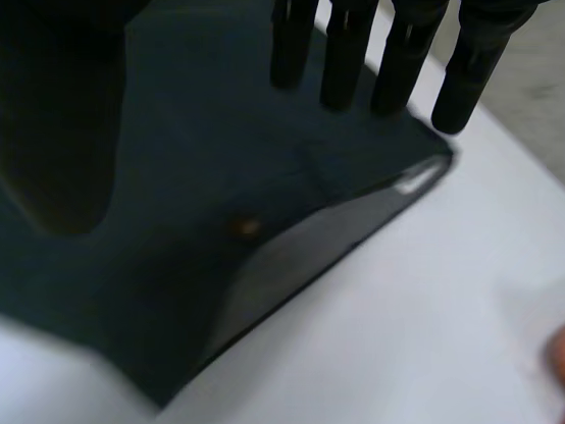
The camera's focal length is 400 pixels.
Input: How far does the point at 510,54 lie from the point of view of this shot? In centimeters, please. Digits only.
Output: 61.5
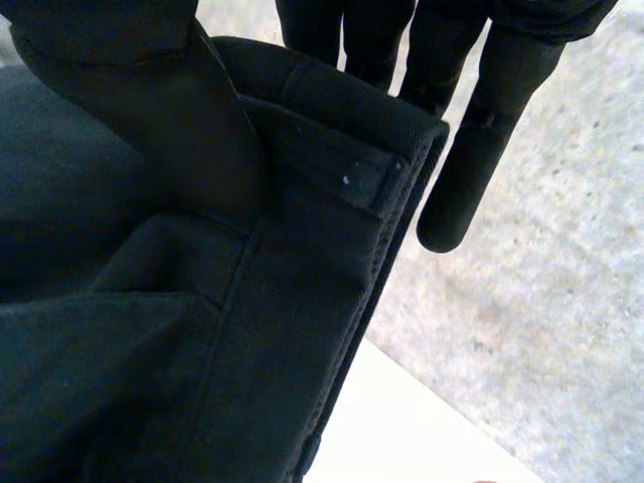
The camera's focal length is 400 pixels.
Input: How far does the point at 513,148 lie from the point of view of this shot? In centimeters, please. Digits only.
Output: 55.3
